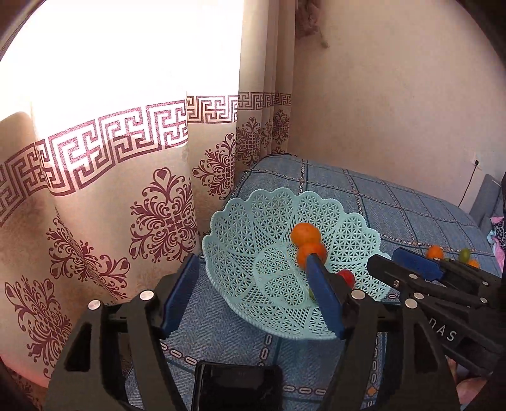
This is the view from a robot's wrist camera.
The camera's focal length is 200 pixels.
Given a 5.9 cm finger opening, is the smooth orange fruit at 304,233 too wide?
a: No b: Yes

a

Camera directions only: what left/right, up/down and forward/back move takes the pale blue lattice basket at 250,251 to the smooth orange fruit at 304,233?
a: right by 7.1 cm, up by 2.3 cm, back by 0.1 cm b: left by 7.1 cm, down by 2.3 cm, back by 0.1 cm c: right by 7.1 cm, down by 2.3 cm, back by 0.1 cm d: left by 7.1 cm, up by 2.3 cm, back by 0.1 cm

a

